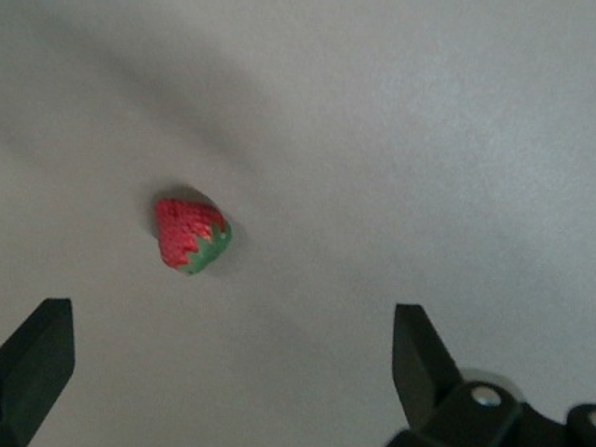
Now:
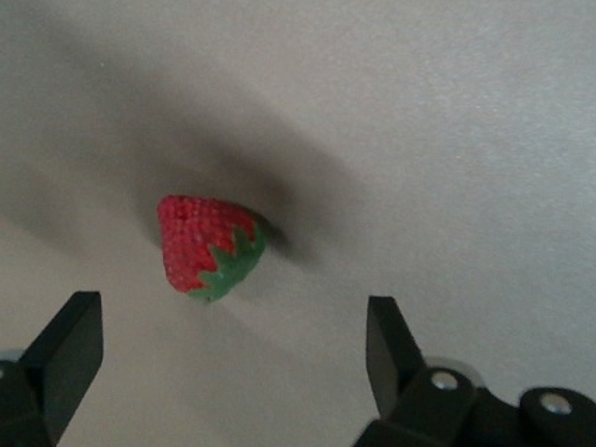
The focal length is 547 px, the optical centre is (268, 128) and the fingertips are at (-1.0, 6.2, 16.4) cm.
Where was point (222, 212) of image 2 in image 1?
[203, 212]
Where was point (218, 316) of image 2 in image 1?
[197, 284]
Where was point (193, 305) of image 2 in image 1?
[179, 276]
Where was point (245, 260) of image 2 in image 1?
[218, 245]
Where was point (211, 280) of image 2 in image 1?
[194, 258]
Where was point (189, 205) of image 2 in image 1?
[178, 207]
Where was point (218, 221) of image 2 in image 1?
[200, 218]
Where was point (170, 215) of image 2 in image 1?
[165, 213]
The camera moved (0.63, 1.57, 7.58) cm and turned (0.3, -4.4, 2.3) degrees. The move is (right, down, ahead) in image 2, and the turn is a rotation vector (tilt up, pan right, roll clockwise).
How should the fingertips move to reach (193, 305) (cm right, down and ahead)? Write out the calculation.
Match in image 1: (179, 276)
Lens distortion: small
Without the rotation = (179, 276) rotated by (-0.3, 4.4, -2.3) degrees = (228, 280)
Disparity in x = 228 − 193 = 35 px
Pixels from centre = 228 − 268 = -40 px
Depth = (focal length × move right − pixels from centre × move ahead) / disparity = (547 × 0.63 − (-40) × 7.58) / 35 = (344.61 − (-303.2)) / 35 = 647.81 / 35 = 18.5 cm
Right of the camera = (x − centre x) × depth / focal length = (193 − 268) × 18.5 / 547 = -2.5 cm
Down from the camera = (y − centre y) × depth / focal length = (305 − 128) × 18.5 / 547 = 6.0 cm
Offset = (right, down, depth) − fingertips = (-2.5, 6.0, 18.5) − (-1.0, 6.2, 16.4) = (-1.5, -0.2, 2.1) cm
Between the fingers? no
